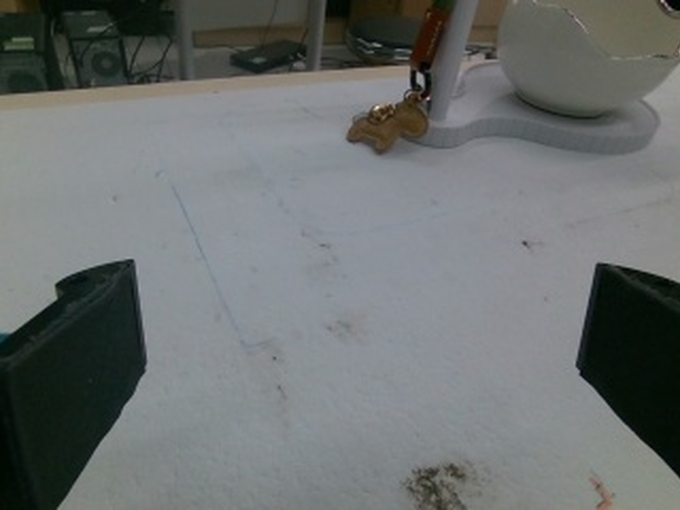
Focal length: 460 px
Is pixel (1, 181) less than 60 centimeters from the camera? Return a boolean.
True
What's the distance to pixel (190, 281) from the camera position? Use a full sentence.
Pixel (190, 281) appears at a camera distance of 21.2 centimeters.
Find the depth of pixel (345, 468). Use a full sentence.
From the viewpoint of this photo, pixel (345, 468) is 15.6 centimeters away.
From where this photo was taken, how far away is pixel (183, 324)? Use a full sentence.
From the viewpoint of this photo, pixel (183, 324) is 19.3 centimeters away.
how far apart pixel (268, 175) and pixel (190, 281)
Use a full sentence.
Pixel (190, 281) lies at a distance from pixel (268, 175) of about 10.3 centimeters.
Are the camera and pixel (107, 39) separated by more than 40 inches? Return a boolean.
True
